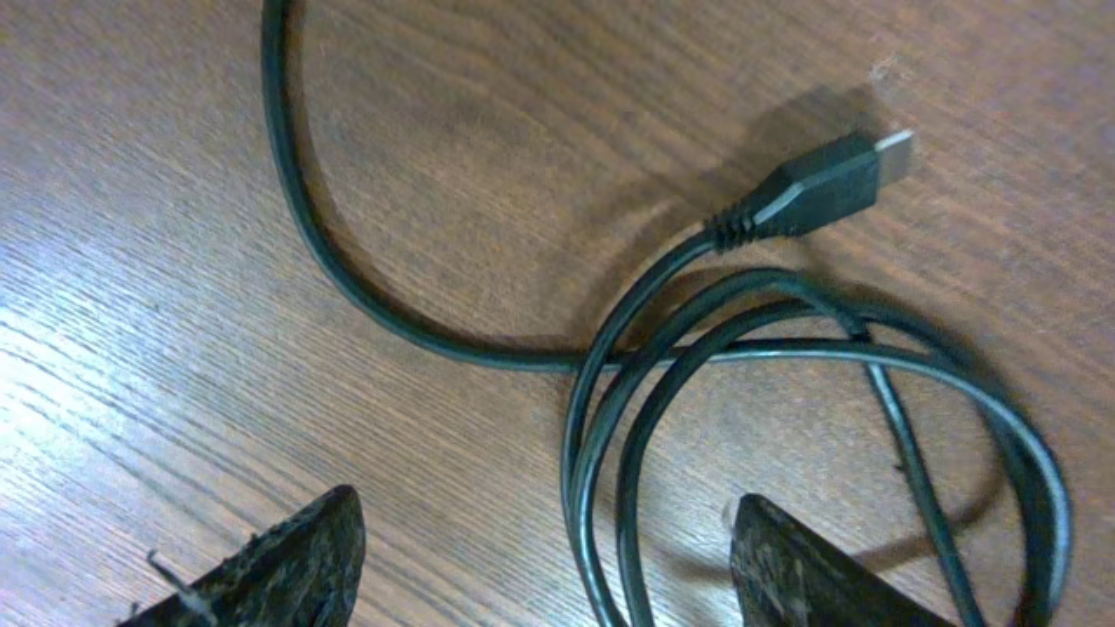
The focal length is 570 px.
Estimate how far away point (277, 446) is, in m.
0.178
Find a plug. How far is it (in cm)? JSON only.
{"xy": [823, 185], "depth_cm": 13.9}
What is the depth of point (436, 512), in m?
0.176
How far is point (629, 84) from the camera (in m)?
0.155
